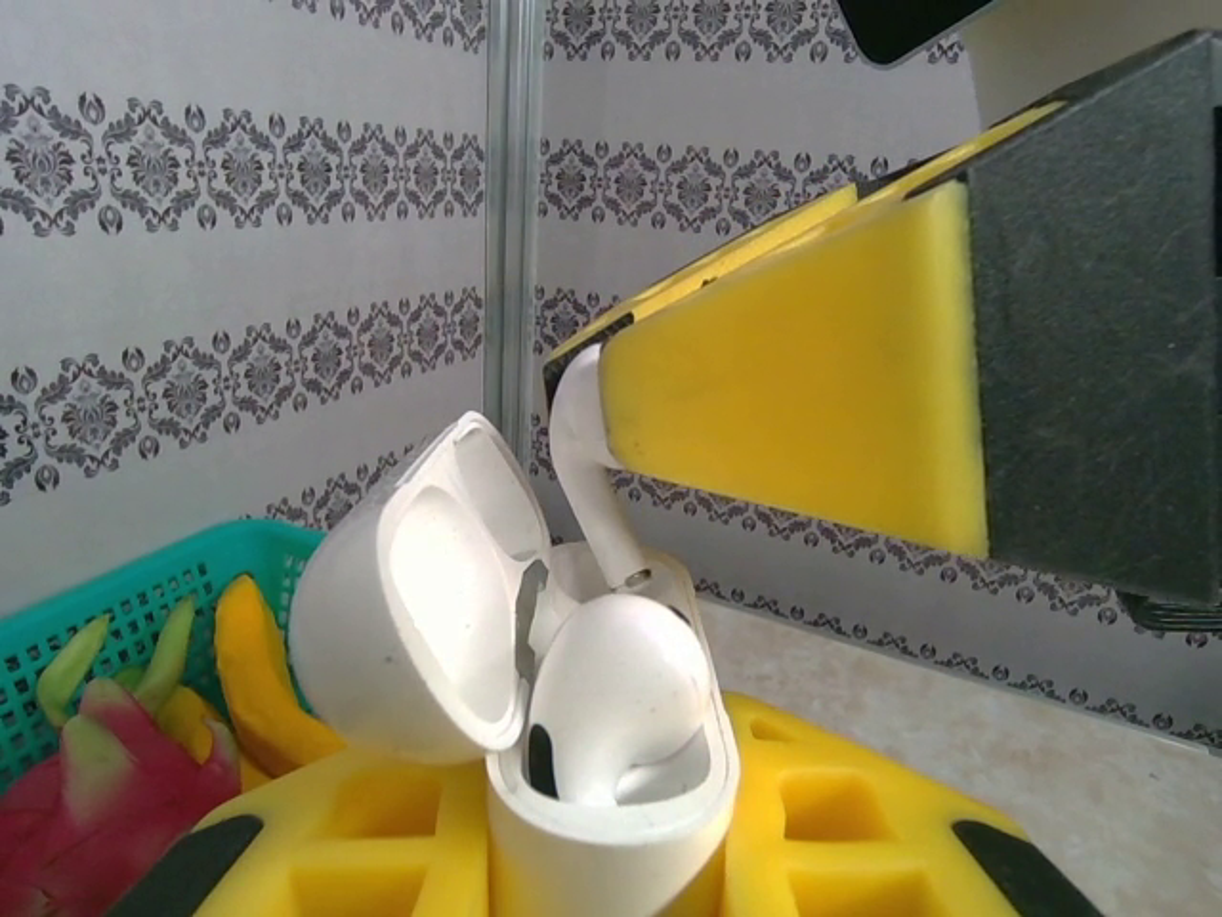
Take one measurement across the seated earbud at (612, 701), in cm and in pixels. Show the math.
Real size ~ 1.4 cm
Edges: (536, 685), (702, 720)
Size in the image = sqrt((702 - 536)**2 + (720 - 685)**2) = 170 px
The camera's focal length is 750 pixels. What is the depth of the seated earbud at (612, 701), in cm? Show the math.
Distance from the camera = focal length * real size / size in the image = 750 * 1.4 / 170 = 6.2 cm
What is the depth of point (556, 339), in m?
0.749
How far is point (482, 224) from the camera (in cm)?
70.6
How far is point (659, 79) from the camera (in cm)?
62.4
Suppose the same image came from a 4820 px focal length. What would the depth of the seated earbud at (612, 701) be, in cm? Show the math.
Distance from the camera = focal length * real size / size in the image = 4820 * 1.4 / 170 = 39.7 cm
